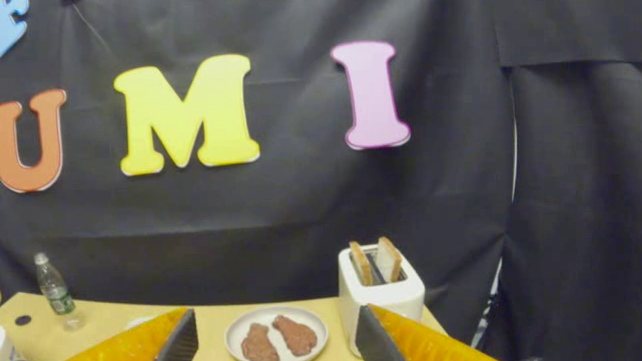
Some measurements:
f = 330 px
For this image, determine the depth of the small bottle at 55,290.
It's roughly 0.488 m from the lens.
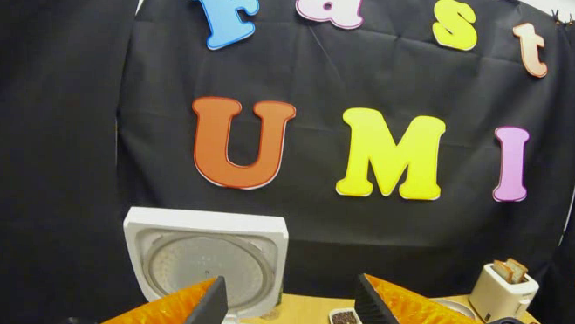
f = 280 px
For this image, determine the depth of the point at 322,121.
It's roughly 0.852 m from the lens.
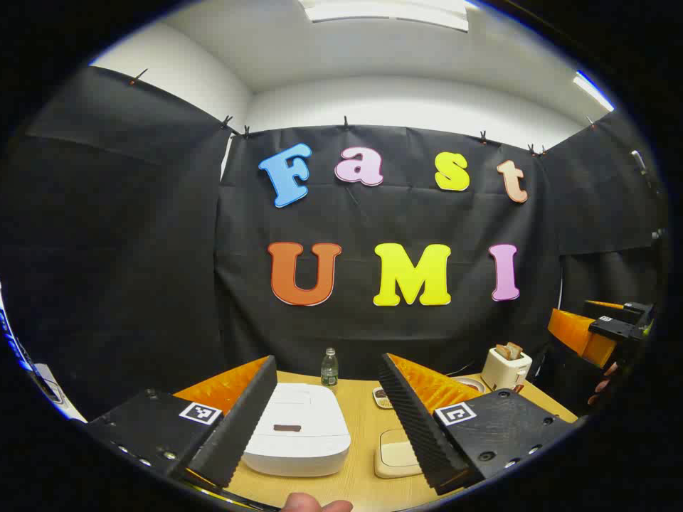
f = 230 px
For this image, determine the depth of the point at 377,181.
It's roughly 1.008 m from the lens.
